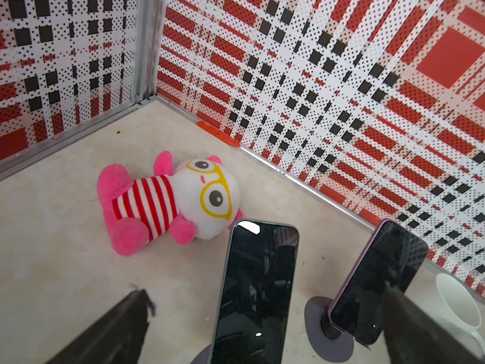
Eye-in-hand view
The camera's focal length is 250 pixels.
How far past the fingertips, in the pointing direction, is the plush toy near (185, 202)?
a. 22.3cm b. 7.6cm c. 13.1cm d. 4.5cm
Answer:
a
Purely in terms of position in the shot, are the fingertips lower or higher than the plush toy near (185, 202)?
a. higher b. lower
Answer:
b
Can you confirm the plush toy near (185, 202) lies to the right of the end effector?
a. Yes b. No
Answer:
b
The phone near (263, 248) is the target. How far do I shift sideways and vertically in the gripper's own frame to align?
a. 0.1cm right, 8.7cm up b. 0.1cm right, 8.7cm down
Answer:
b
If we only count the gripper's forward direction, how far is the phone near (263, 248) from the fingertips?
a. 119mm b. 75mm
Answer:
a
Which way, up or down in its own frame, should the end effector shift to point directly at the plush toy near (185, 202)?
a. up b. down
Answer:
b
